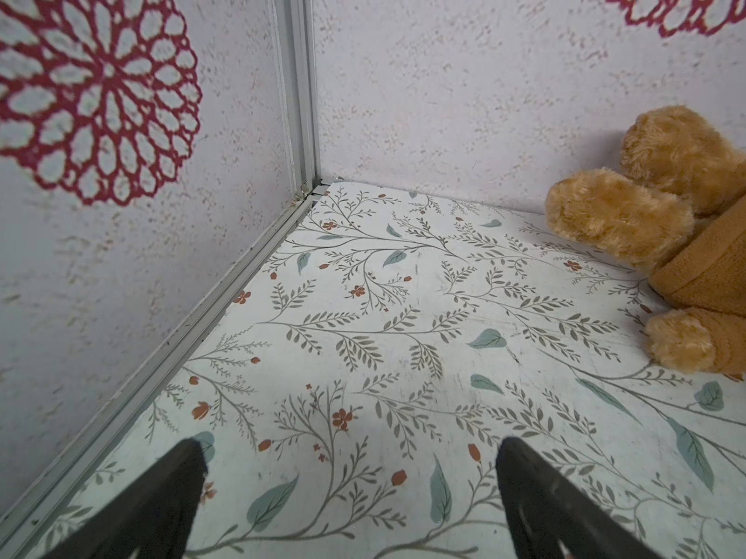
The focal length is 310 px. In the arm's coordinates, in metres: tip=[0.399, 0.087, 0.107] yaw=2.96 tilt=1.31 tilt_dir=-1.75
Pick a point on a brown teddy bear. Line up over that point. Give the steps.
Brown teddy bear: at (717, 270)
Going straight down, the gripper lands at: (362, 538)
Error right in the image ≈ 0.268 m
Error up in the image ≈ 0.140 m
Image right, in the arm's axes = (cos(yaw), sin(yaw)) = (cos(2.96), sin(2.96)) = (-0.984, 0.181)
Image up, in the arm's axes = (-sin(yaw), cos(yaw)) = (-0.181, -0.984)
Move = error right × image right + error up × image up = 0.268 × (-0.984, 0.181) + 0.140 × (-0.181, -0.984) = (-0.289, -0.089) m
Goal = tip + move = (0.399, 0.087) + (-0.289, -0.089) = (0.110, -0.002) m
Length of the move = √((-0.289)² + (-0.089)²) = 0.302 m
Lined up to begin with (within 0.02 m)? 0.302 ≥ 0.02, so no
